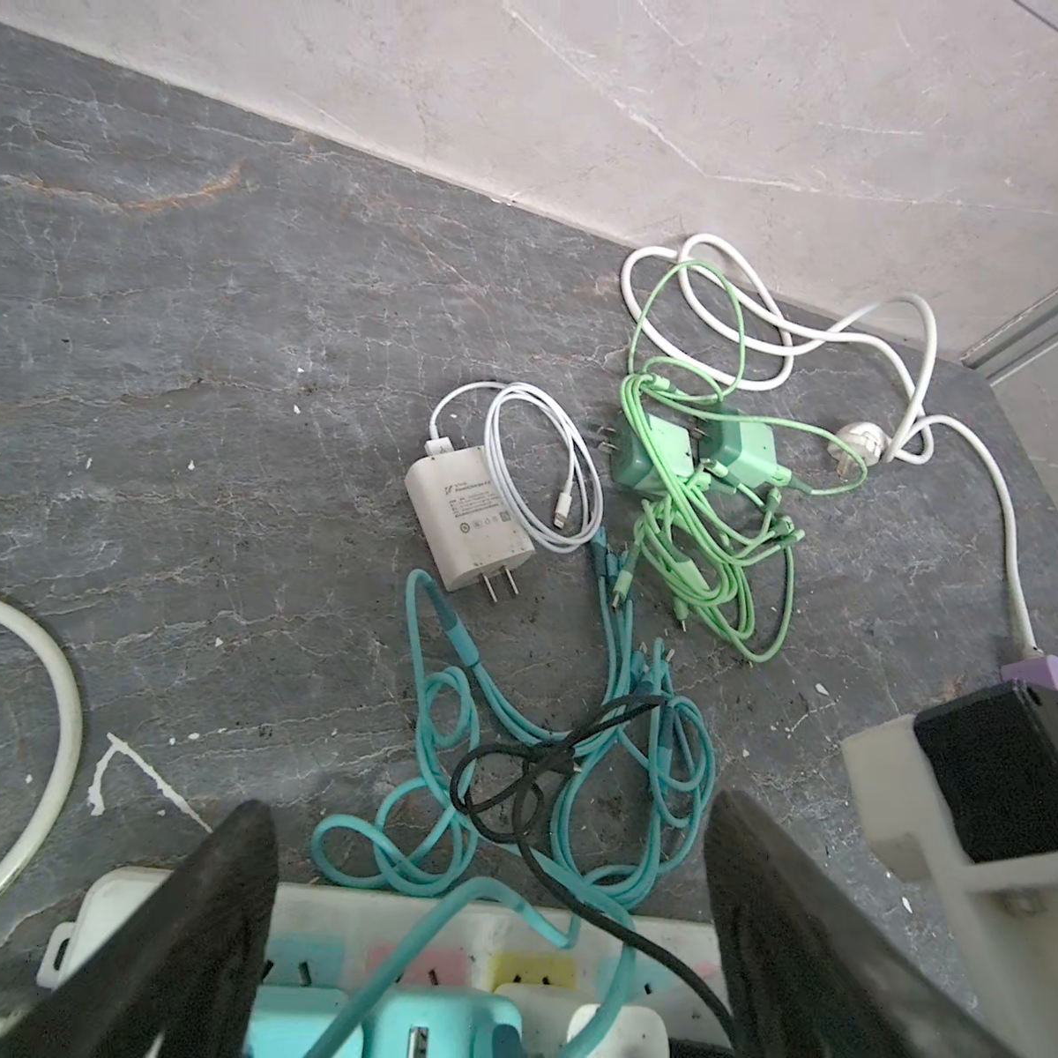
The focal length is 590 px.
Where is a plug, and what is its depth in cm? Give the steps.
Pixel: (474, 534)
Edges: (446, 450), (490, 576)
Size in the image = √((490 - 446)² + (576 - 450)²) = 133 px
True size ≈ 6.3 cm
Depth = focal length × true size / size in the image = 590 × 6.3 / 133 = 27.9 cm
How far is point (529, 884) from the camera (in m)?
0.247
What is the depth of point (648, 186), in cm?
49.1
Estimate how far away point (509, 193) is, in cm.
48.6
